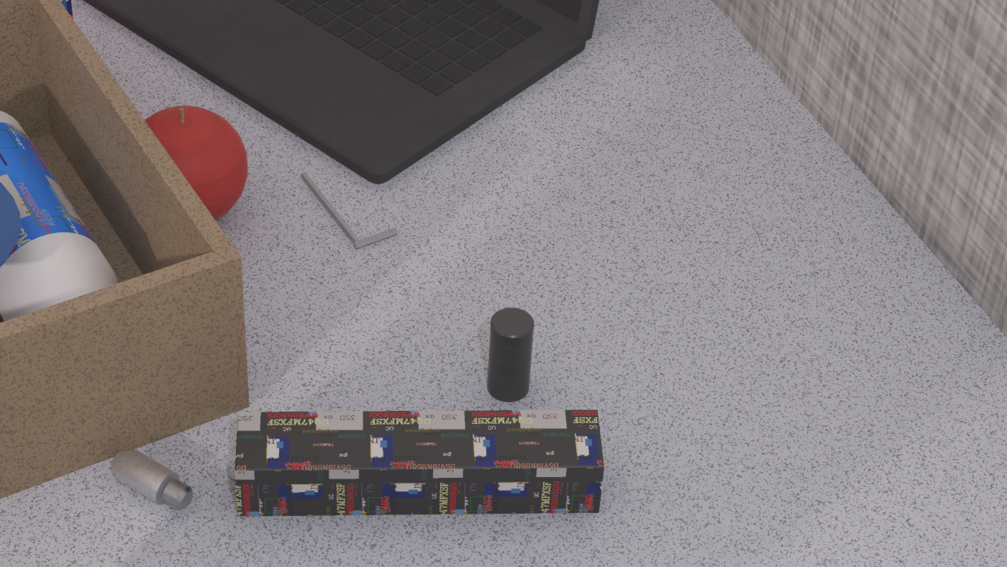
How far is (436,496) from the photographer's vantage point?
3.865 feet

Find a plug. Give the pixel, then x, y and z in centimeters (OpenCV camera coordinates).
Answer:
[151, 478], at (-19.7, 10.9, 117.5)

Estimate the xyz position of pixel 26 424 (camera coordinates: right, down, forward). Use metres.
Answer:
(-0.262, 0.077, 1.157)

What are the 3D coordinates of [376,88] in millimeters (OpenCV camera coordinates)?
(-88, -134, 1452)

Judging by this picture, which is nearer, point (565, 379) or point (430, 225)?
point (565, 379)

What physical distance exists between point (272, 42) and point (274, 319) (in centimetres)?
27.0

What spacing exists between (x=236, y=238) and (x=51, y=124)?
0.161m

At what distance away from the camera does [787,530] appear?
1193 mm

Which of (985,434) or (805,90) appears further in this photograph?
(805,90)

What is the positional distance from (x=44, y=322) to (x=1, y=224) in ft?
0.422

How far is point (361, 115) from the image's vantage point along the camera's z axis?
4.692ft

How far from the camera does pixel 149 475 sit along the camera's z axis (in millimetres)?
1176

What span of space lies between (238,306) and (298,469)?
0.100 meters

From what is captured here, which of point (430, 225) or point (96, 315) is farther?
point (430, 225)

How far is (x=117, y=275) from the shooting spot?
1.317 m

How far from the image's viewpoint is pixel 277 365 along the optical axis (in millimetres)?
1270

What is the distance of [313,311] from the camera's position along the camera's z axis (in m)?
1.305

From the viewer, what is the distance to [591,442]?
3.876ft

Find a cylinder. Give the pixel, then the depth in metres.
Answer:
(510, 354), 1.228 metres
